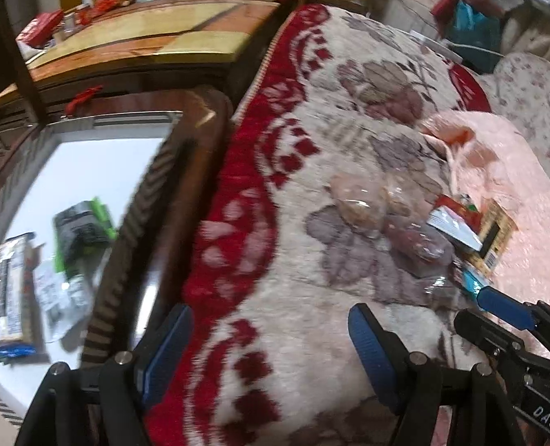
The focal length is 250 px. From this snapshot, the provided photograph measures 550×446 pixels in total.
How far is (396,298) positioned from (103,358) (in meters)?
0.241

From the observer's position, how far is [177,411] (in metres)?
0.139

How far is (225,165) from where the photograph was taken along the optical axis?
27.4 centimetres

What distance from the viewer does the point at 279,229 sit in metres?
0.224

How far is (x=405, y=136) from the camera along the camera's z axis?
13.38 inches

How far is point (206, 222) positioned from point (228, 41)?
44.4 centimetres

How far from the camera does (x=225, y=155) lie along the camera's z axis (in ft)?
0.931

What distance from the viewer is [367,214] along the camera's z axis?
216mm

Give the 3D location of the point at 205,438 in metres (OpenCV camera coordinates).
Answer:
(-0.050, 0.157, 0.127)

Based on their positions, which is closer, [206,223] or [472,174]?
[206,223]

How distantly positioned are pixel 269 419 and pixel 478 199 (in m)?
0.378

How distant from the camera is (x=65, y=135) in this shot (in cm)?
24.2

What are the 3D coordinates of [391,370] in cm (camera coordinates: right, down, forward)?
(3.9, 4.8, 6.6)

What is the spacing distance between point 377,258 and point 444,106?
1.251 feet

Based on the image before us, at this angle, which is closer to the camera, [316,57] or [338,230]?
[338,230]

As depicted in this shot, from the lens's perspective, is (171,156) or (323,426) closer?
(323,426)

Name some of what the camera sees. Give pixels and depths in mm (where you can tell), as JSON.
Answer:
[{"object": "green-and-black packet", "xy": [81, 232], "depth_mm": 154}, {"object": "white packet", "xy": [56, 298]}, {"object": "chevron-rimmed tray", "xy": [126, 228], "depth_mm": 162}, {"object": "cracker pack", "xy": [7, 285]}, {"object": "long wooden table", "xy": [150, 41], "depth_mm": 429}]

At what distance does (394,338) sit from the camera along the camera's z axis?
8.0 centimetres
